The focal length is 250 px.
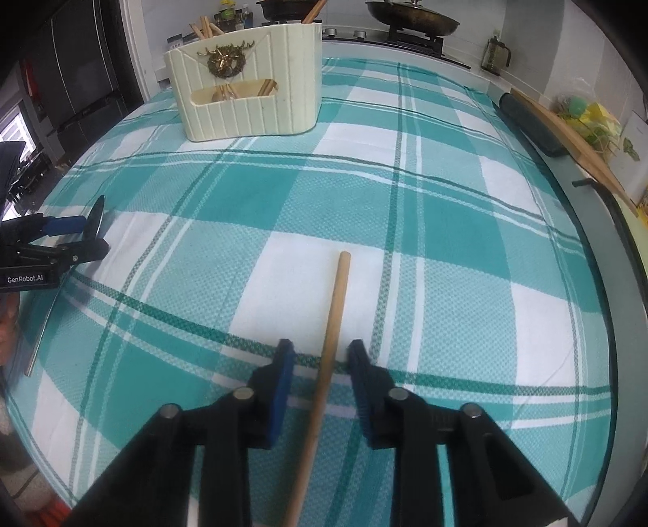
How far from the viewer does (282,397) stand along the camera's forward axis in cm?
8.2

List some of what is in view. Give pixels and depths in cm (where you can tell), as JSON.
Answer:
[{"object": "wooden board", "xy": [574, 142]}, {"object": "wooden chopstick", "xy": [333, 320], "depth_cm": 13.1}, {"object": "dark roll", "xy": [531, 125]}]

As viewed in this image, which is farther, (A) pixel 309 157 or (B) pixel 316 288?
(A) pixel 309 157

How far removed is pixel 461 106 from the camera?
319mm

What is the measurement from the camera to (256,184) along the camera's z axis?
187mm

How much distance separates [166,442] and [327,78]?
0.51 m

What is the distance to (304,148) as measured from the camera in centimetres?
21.4

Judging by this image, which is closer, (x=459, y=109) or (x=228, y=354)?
(x=228, y=354)

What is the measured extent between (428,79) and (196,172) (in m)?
0.56

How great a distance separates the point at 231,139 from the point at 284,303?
207 millimetres

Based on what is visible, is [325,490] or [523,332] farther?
[523,332]

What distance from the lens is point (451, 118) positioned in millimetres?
277

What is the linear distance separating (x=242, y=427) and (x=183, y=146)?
0.975 ft

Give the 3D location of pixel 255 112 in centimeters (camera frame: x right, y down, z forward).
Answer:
(-6.4, -16.9, 20.3)

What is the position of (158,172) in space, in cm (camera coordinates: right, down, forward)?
(-17.3, -11.6, 20.8)

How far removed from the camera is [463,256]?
153 millimetres

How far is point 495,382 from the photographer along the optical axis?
0.11 m

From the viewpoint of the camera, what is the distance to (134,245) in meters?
0.16
